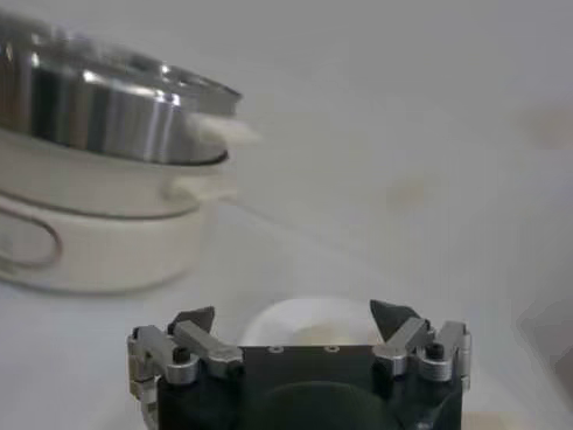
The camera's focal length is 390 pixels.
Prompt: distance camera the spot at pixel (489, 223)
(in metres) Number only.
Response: 0.621

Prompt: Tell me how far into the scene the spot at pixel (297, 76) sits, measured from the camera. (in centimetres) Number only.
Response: 67.2

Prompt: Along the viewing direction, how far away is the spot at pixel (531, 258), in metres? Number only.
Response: 0.615

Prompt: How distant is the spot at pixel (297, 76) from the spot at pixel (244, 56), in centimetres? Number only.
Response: 10.6

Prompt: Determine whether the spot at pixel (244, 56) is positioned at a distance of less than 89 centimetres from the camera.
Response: yes

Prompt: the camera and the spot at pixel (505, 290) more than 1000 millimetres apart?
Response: no

